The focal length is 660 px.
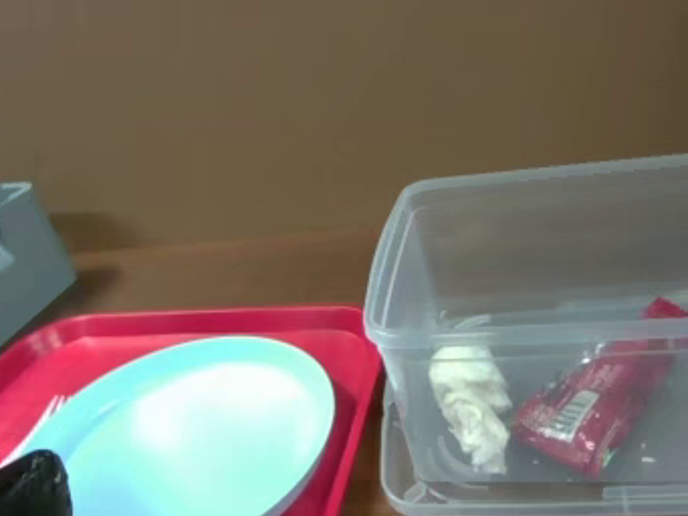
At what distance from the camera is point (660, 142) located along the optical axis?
55.0 centimetres

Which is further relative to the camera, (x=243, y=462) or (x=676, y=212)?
(x=676, y=212)

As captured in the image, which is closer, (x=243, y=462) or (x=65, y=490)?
(x=65, y=490)

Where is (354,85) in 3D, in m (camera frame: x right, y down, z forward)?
(0.010, -0.153, 0.579)

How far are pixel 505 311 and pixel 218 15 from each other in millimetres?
355

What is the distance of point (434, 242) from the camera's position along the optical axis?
0.429 m

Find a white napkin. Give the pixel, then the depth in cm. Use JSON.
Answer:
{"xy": [465, 402], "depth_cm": 29.3}

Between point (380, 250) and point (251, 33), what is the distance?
314mm

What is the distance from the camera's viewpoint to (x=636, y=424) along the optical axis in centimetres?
27.6

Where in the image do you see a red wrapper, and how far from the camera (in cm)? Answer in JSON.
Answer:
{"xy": [602, 396], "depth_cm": 27.0}

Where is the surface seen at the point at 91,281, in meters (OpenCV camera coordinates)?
(-0.240, 0.022, 0.641)

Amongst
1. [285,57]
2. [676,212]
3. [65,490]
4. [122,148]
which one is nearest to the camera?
[65,490]

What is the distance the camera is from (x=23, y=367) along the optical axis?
0.511 m

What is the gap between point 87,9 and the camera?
23.32 inches

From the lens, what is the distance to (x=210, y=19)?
1.886 feet

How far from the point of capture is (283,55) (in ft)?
1.896

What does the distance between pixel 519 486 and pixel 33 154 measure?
0.578 meters

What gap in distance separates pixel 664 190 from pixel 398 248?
0.588ft

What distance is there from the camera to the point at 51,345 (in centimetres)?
53.0
